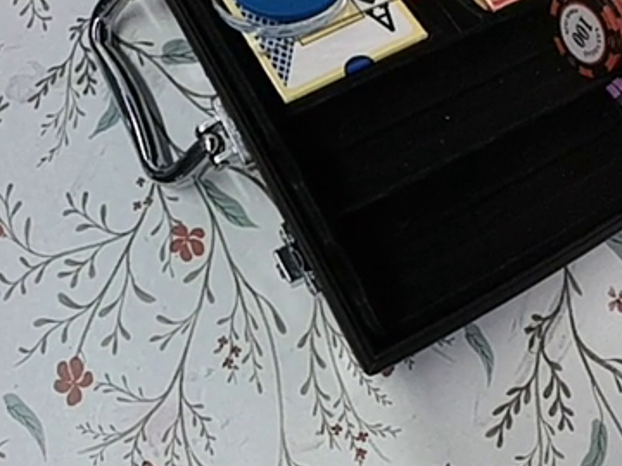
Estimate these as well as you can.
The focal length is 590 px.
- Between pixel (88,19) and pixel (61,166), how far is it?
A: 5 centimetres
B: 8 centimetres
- B
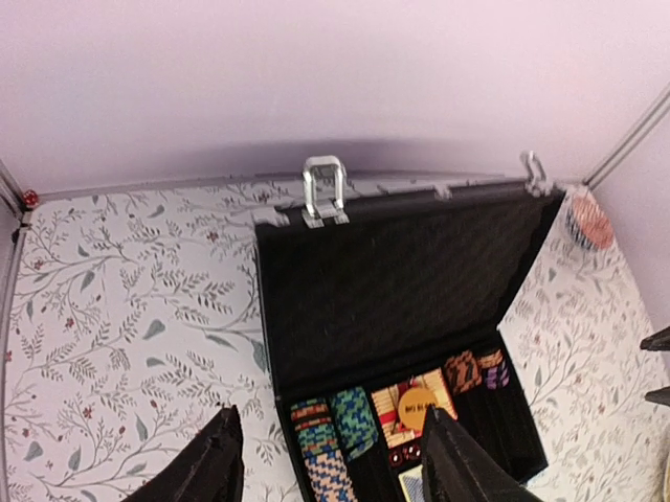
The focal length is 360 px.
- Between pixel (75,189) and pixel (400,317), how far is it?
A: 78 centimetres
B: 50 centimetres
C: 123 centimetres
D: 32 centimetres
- B
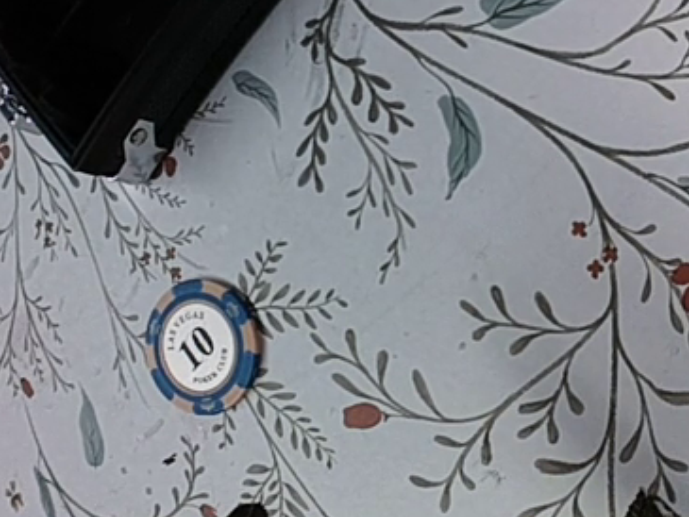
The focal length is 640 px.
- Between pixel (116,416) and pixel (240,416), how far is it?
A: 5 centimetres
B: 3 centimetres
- A
